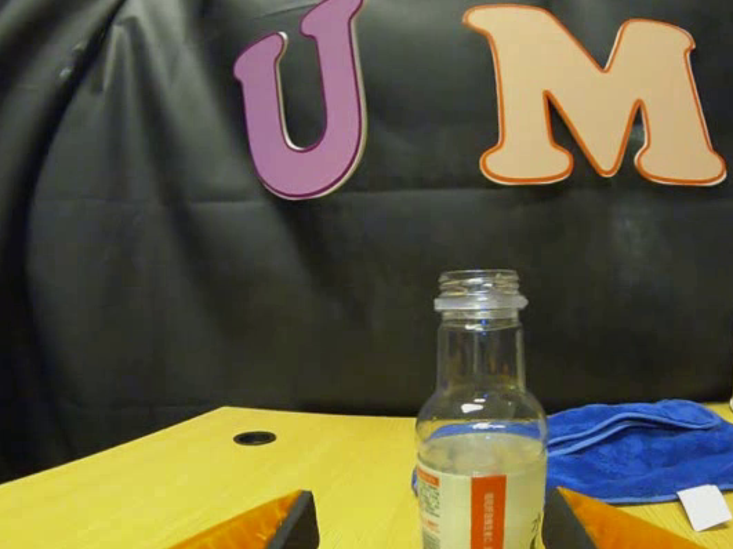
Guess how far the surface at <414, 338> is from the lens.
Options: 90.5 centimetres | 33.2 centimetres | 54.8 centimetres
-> 54.8 centimetres
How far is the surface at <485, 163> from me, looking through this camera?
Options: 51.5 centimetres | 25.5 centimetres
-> 51.5 centimetres
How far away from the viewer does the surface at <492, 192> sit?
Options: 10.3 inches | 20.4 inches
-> 20.4 inches
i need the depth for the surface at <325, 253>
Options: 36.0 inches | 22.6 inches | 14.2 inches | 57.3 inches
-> 22.6 inches
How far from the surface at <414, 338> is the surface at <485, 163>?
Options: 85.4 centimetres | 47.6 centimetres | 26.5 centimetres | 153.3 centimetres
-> 26.5 centimetres
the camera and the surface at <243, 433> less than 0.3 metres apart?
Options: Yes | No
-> No
